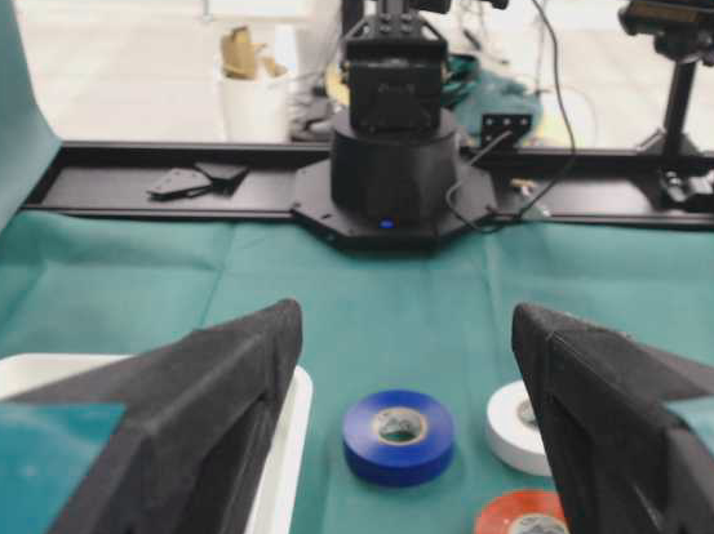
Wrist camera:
Work out how far the blue tape roll at 397,431 is from the camera's viewpoint. I need it in centimeters. Tell me briefly. Approximately 54.7 cm.
Not the length, the width: how wide is the blue tape roll at 397,431 in centimeters? Tell me briefly. Roughly 7.1 cm.
What distance is the white roll at 515,439 from the camera at in centimeters? Tell me briefly. About 52.8 cm from the camera.
